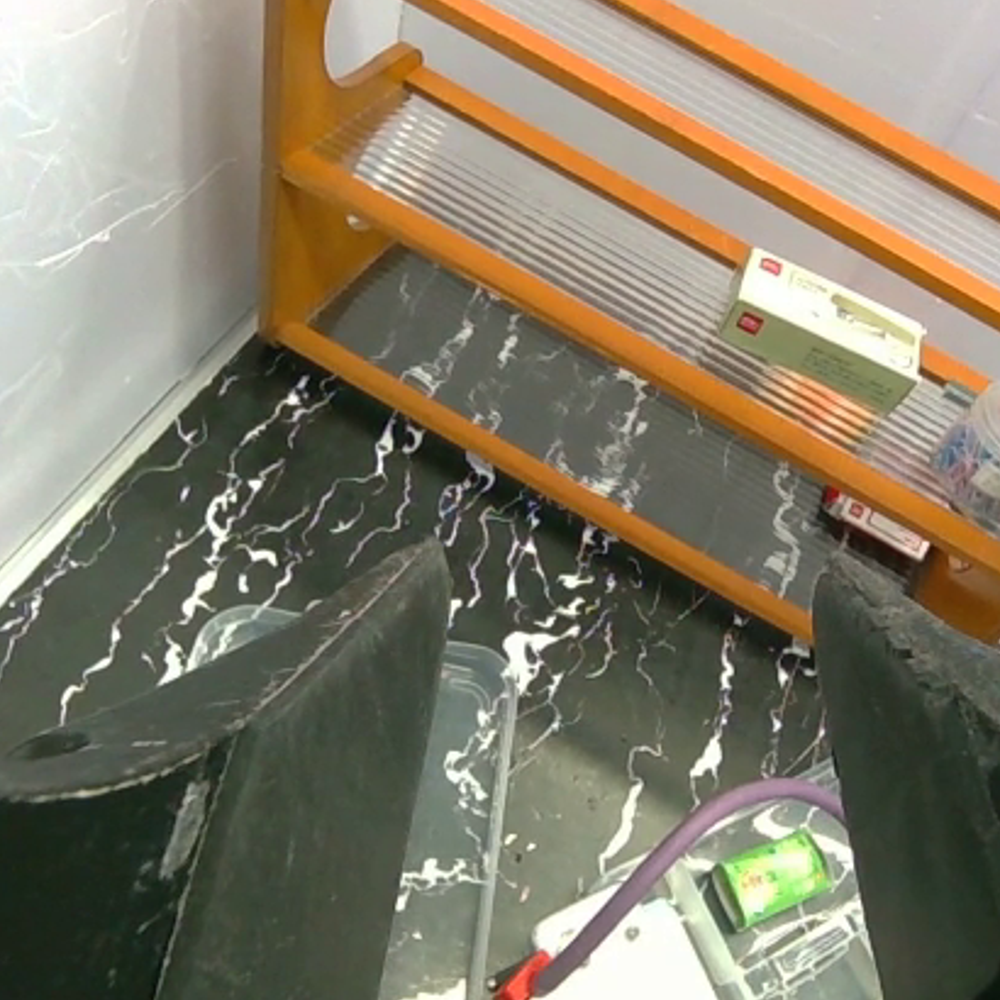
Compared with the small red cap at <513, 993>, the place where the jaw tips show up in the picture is higher.
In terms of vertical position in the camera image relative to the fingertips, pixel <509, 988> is further down.
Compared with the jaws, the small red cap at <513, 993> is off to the left.
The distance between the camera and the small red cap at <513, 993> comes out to 12.2 inches.
